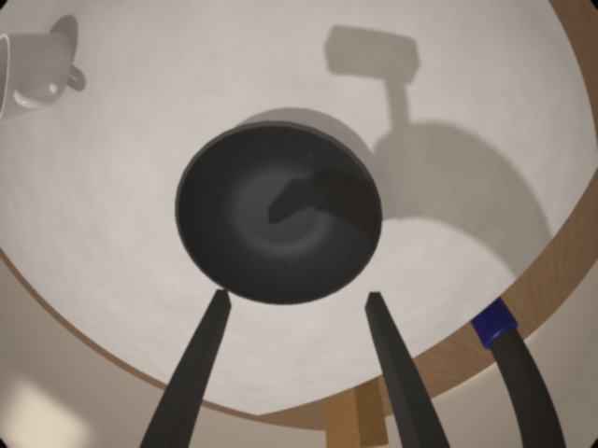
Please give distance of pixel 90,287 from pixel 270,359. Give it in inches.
12.8

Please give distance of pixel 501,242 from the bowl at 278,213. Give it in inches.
10.3

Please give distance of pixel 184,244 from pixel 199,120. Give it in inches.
3.7

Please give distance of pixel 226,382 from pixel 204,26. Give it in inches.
21.7

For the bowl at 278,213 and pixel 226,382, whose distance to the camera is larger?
pixel 226,382

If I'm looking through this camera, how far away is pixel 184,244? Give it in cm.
15.5

